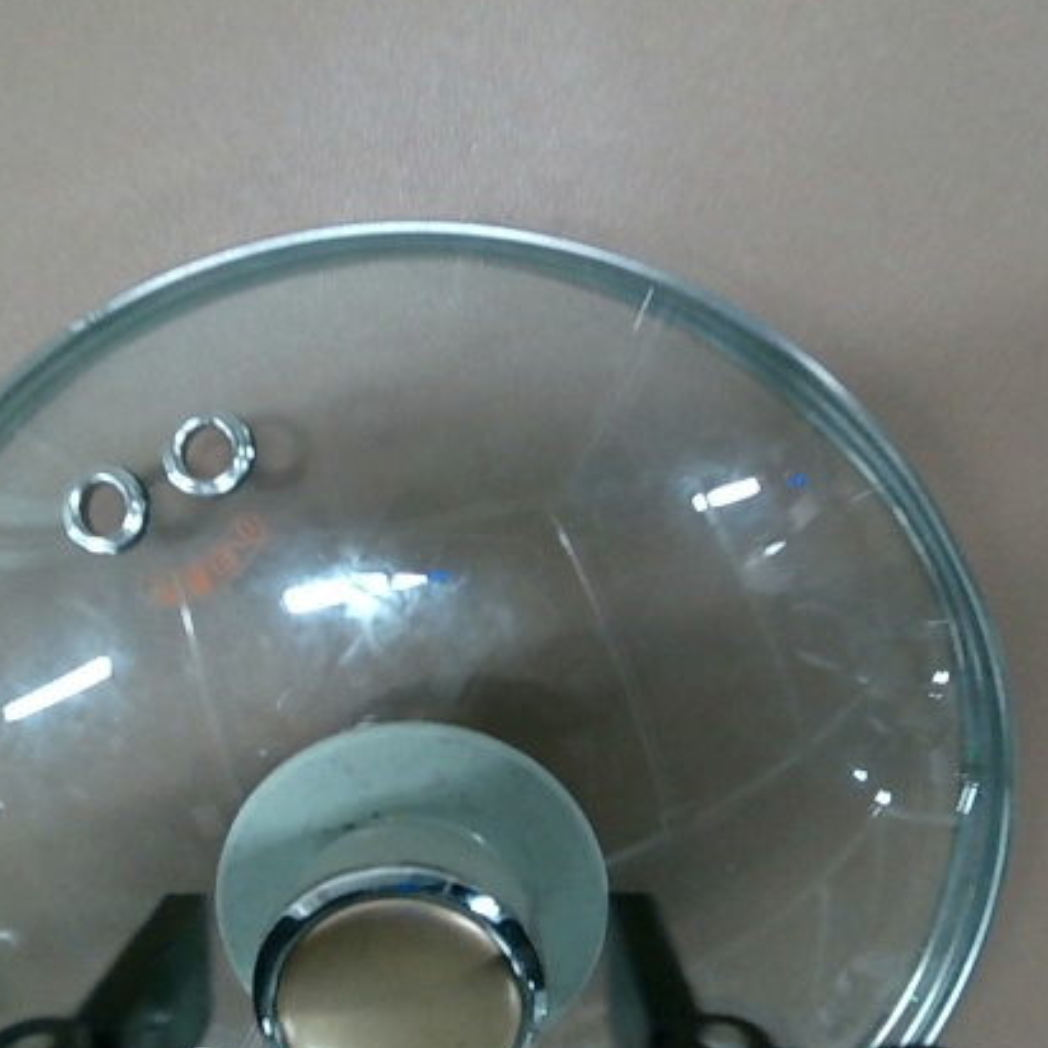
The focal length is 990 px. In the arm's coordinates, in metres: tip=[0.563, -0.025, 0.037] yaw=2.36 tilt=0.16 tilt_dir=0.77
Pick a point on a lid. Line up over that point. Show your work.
Lid: pixel (487, 479)
Going straight down, the gripper lands at: (406, 938)
Offset right in the image ≈ 0.014 m
Offset up in the image ≈ 0.069 m
Image right, in the arm's axes = (cos(yaw), sin(yaw)) = (cos(2.36), sin(2.36)) = (-0.710, 0.704)
Image up, in the arm's axes = (-sin(yaw), cos(yaw)) = (-0.704, -0.710)
Move = offset right * image right + offset up * image up = 0.014 * (-0.710, 0.704) + 0.069 * (-0.704, -0.710) = (-0.059, -0.039) m
Target = tip + move = (0.563, -0.025) + (-0.059, -0.039) = (0.504, -0.064) m
Length of the move = sqrt((-0.059)^2 + (-0.039)^2) = 0.071 m
Lined up before moving (within 0.02 m)? 0.071 >= 0.02, so no
